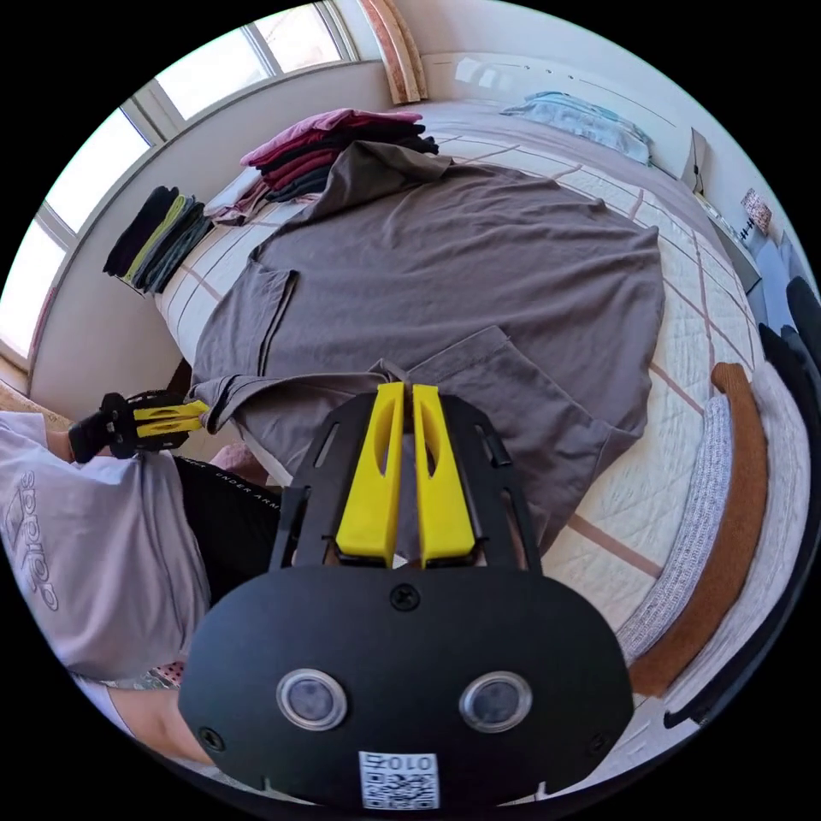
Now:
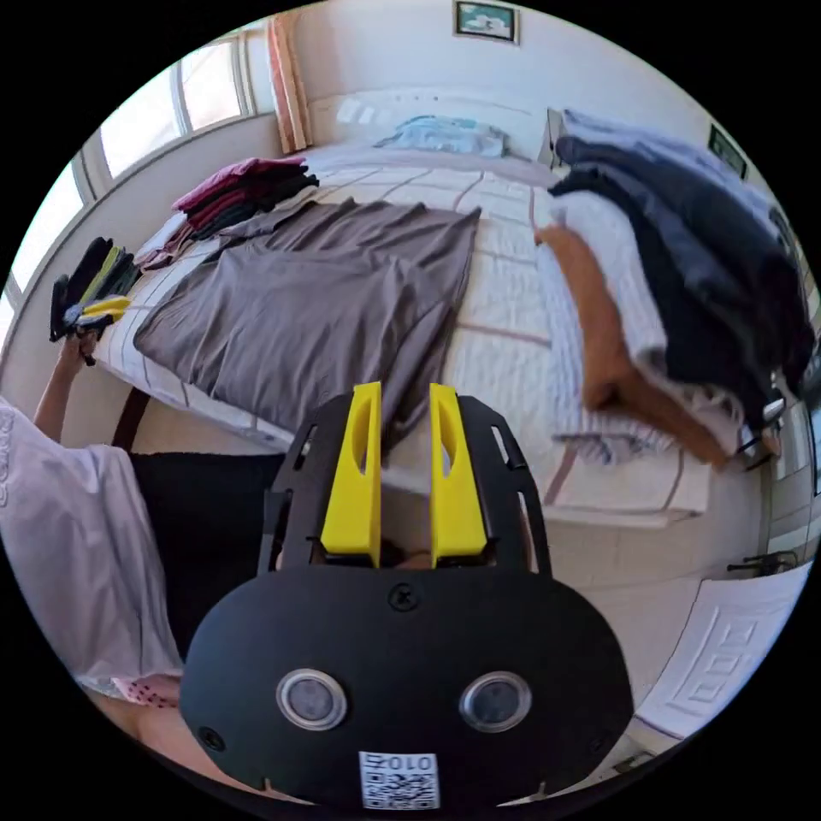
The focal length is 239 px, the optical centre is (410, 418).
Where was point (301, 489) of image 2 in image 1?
on the gripper
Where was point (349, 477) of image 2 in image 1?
moved
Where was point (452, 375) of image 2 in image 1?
hidden
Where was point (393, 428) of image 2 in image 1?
hidden
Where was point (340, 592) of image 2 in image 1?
on the gripper
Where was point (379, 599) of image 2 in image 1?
on the gripper
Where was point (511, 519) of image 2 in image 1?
on the gripper
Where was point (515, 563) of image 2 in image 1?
on the gripper
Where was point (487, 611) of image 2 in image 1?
on the gripper
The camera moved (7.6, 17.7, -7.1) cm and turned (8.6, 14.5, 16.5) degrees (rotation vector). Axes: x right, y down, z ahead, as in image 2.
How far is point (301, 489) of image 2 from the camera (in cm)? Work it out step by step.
In image 1: it moves with the camera, so can't triangulate
Depth: about 7.0 cm
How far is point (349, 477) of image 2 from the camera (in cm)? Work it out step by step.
In image 1: it moved, so can't triangulate
Depth: about 7.4 cm
